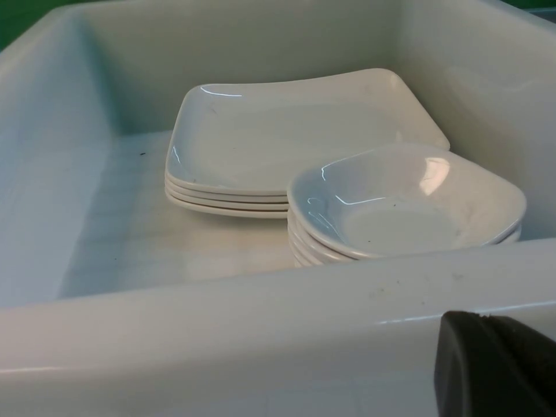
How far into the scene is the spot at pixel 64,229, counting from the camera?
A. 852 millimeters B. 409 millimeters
B. 409 millimeters
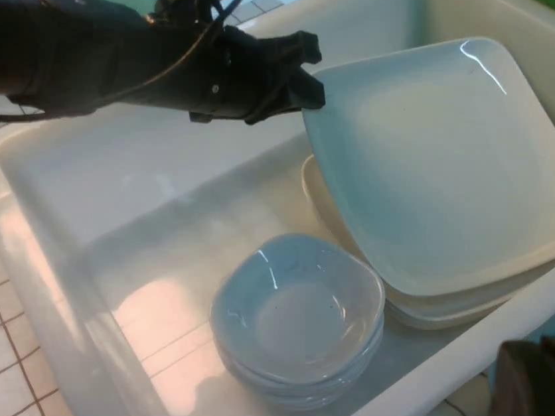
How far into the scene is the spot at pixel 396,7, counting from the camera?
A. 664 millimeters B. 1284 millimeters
A. 664 millimeters
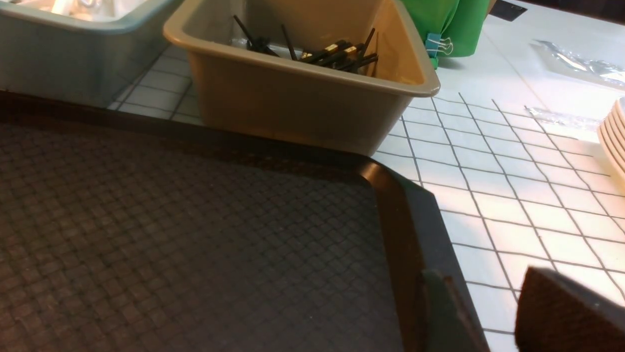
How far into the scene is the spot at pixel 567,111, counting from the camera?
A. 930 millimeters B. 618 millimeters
B. 618 millimeters
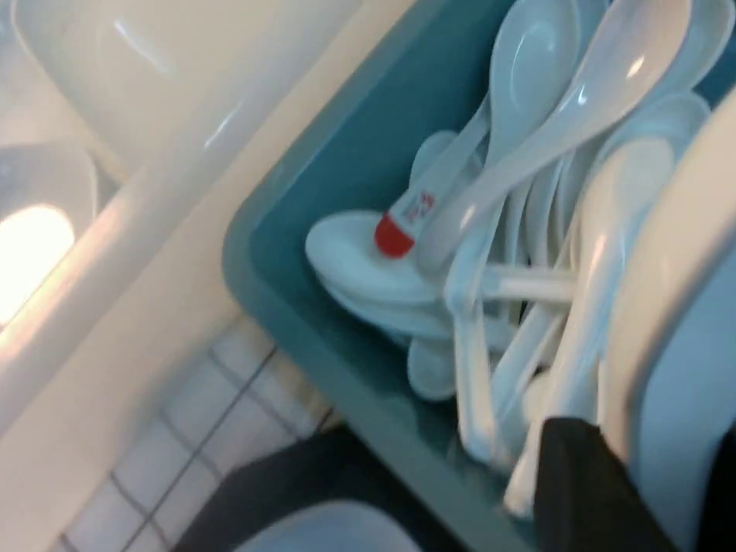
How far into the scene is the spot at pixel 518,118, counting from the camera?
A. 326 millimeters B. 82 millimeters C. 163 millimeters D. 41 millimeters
A. 326 millimeters
